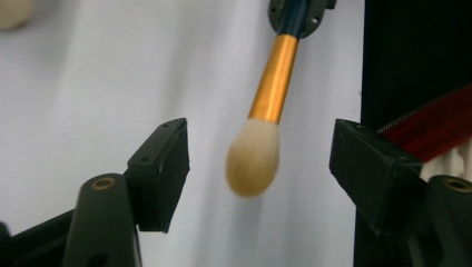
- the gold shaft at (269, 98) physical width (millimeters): 12
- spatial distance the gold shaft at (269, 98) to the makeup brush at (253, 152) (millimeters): 28
